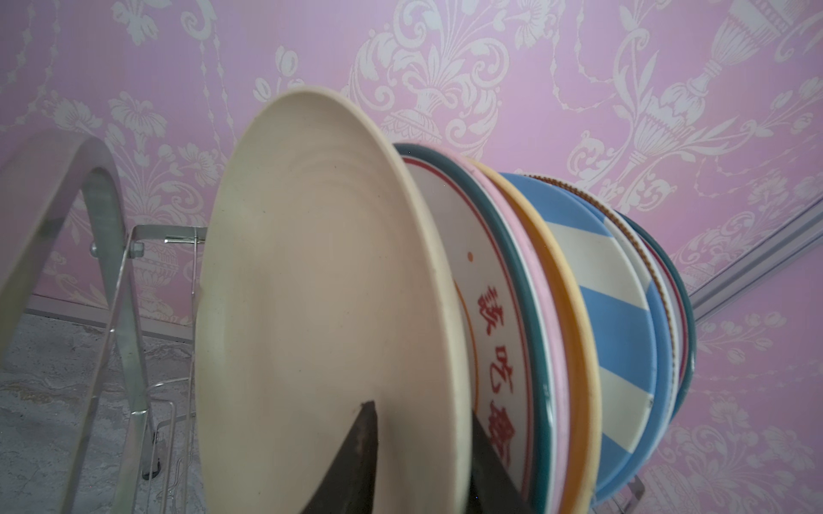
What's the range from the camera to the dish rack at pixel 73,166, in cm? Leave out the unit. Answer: 9.5
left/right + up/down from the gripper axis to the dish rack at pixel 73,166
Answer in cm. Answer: left 11.1; up 6.8
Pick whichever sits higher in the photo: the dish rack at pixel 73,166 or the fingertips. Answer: the dish rack at pixel 73,166
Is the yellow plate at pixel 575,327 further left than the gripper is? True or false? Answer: false
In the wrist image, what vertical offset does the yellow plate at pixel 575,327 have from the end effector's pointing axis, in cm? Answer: up 2.3
